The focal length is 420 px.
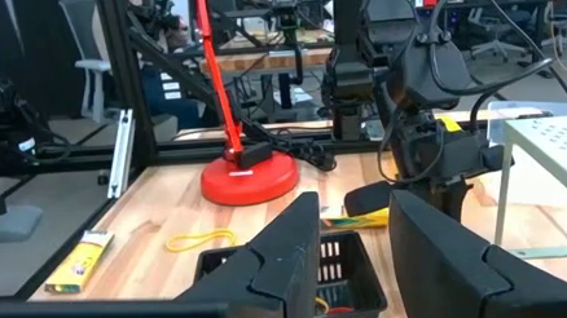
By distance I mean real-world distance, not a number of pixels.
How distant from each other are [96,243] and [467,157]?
42.7cm

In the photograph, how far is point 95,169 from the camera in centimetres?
78.9

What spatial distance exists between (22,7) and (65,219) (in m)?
3.569

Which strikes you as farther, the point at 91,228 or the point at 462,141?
the point at 91,228

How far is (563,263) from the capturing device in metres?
0.414

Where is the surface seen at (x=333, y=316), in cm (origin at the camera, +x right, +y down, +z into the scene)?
(3.9, 12.1, 32.8)

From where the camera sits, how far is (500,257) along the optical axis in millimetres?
68

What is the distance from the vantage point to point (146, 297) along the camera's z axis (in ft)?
1.478

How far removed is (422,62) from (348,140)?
361 millimetres

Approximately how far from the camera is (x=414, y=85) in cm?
36.6

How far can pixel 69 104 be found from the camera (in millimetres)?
3707

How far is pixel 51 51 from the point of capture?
357.9cm

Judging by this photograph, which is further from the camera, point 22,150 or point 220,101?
point 22,150

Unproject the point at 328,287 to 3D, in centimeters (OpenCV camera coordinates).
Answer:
(4.5, 12.8, 42.4)

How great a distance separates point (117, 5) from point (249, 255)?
0.699 metres

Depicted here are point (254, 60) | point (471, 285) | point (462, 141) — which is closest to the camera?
point (471, 285)

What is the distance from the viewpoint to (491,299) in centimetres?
5.7

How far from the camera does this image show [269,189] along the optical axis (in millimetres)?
605

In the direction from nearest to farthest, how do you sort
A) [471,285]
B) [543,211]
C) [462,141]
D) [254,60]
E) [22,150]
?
[471,285], [462,141], [543,211], [22,150], [254,60]

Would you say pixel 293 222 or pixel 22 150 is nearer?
pixel 293 222

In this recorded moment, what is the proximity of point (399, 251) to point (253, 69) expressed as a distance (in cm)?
162.4

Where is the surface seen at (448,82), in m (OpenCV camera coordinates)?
(0.148, -0.069, 0.364)

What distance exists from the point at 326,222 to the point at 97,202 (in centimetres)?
37.8
